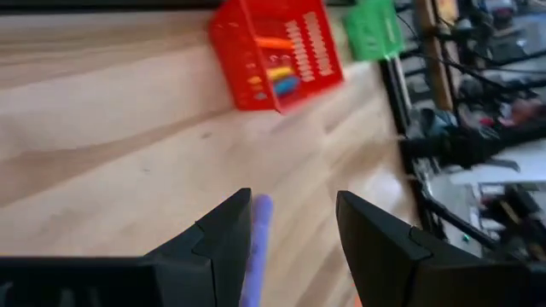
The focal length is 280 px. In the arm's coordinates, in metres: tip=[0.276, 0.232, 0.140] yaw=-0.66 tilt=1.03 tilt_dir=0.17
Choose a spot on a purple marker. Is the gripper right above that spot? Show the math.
Purple marker: at (258, 247)
Where the gripper would land: (146, 225)
Error right in the image ≈ 0.102 m
Error up in the image ≈ -0.014 m
Image right, in the arm's axes = (cos(yaw), sin(yaw)) = (cos(-0.66), sin(-0.66)) = (0.790, -0.613)
Image up, in the arm's axes = (-sin(yaw), cos(yaw)) = (0.613, 0.790)
Move = error right · image right + error up · image up = 0.102 · (0.790, -0.613) + (-0.014) · (0.613, 0.790) = (0.072, -0.074) m
Target = tip + move = (0.276, 0.232) + (0.072, -0.074) = (0.348, 0.158) m
Distance to move = √(0.072² + (-0.074)²) = 0.103 m
Lined up (within 0.02 m)? 0.103 ≥ 0.02, so no
